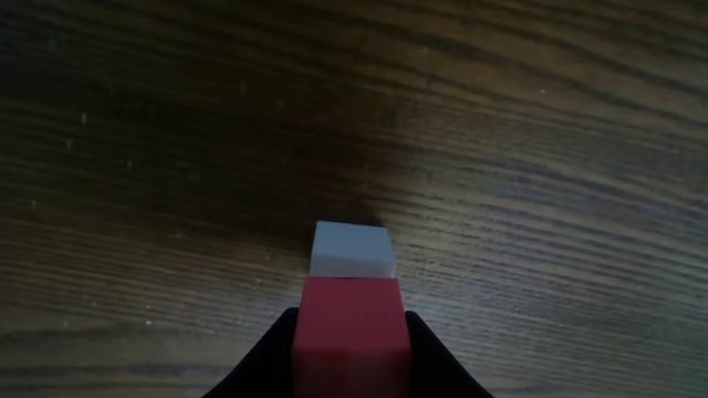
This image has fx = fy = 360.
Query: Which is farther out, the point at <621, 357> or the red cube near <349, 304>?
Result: the point at <621, 357>
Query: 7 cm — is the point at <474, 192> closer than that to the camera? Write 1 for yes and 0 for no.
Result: 0
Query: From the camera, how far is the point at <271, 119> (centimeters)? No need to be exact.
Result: 12 cm
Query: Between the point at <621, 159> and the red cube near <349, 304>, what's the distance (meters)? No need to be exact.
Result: 0.11 m
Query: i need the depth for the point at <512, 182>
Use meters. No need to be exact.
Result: 0.13 m
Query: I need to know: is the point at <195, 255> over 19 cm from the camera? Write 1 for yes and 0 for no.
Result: 0
